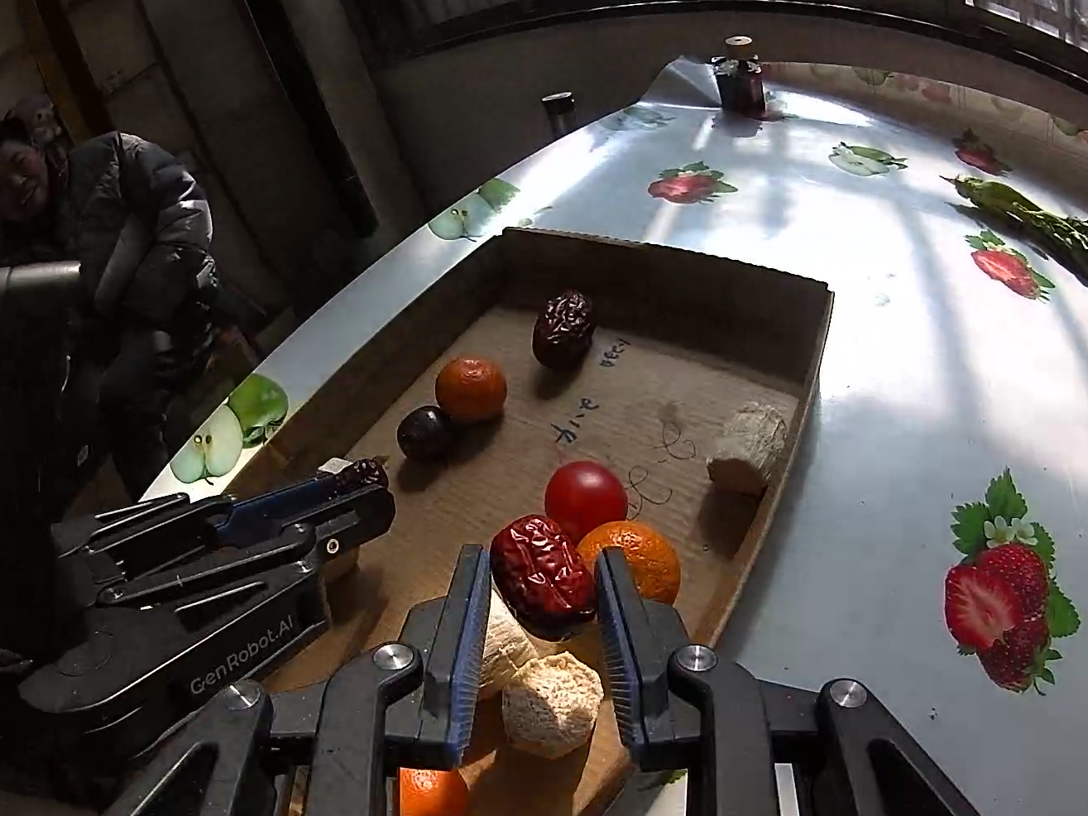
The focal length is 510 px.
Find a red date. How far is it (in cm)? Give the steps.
Position in the image: (546, 586)
Edges: (507, 526), (577, 631)
Size in the image = √((577 − 507)² + (631 − 526)²) = 126 px
Physical size ≈ 3.0 cm
Depth = focal length × physical size / size in the image = 510 × 3.0 / 126 = 12.1 cm
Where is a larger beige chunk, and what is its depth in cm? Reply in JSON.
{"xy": [551, 702], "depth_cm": 13.2}
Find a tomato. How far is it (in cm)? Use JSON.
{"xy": [583, 496], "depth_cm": 17.2}
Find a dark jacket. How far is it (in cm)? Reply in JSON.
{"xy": [128, 213], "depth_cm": 72.9}
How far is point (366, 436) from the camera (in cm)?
26.2
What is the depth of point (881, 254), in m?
0.262
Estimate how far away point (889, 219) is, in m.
0.287
